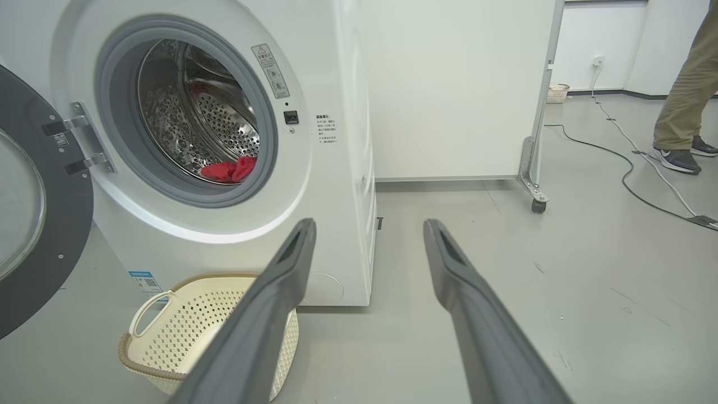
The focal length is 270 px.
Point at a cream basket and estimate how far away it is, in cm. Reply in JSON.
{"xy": [160, 351], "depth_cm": 50.8}
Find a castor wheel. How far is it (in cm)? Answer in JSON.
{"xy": [537, 205], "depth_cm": 90.5}
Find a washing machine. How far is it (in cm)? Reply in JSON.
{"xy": [148, 80], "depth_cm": 51.5}
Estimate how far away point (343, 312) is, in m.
0.647
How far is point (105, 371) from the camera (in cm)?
55.3
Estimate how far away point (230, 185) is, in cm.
56.8
